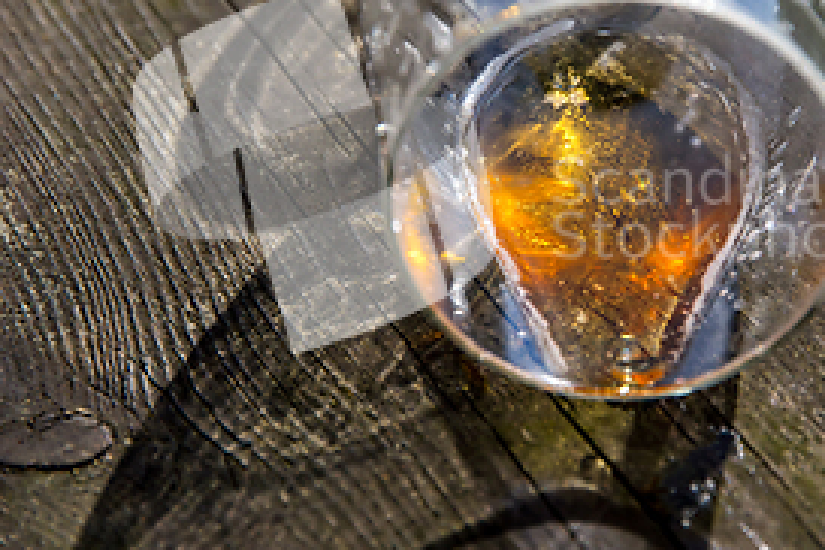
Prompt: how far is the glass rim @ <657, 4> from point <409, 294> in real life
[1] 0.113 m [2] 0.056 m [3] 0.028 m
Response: 2

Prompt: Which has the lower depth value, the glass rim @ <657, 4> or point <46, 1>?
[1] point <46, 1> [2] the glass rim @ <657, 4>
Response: 2

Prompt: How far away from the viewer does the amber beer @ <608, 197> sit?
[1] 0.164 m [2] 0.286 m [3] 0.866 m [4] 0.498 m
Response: 2

